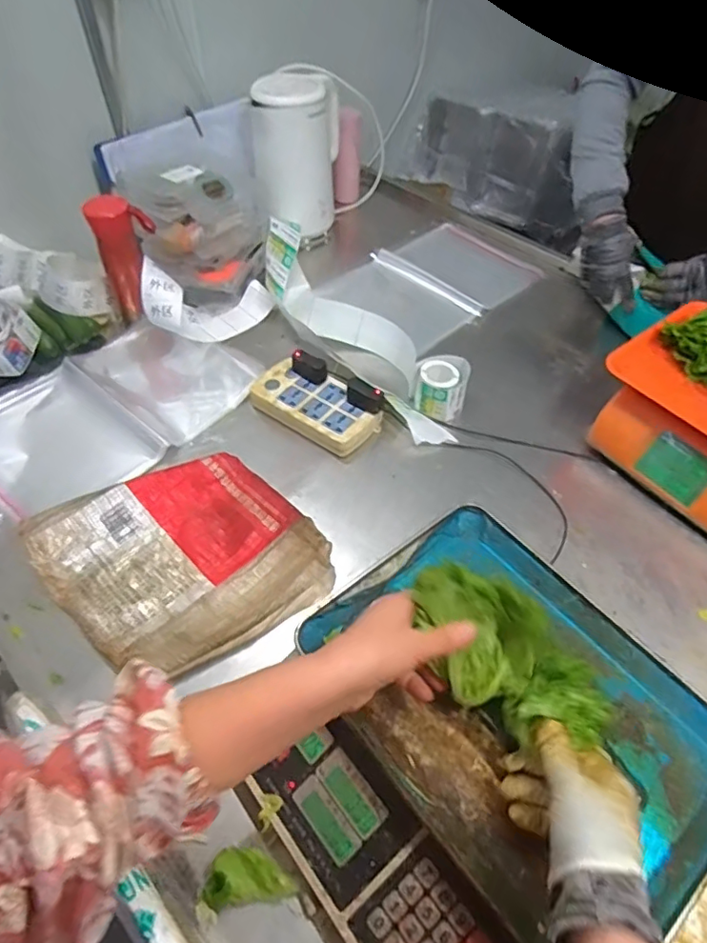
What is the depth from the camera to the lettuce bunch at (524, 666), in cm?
41.7
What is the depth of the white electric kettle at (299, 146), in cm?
102.6
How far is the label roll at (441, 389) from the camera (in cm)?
79.7
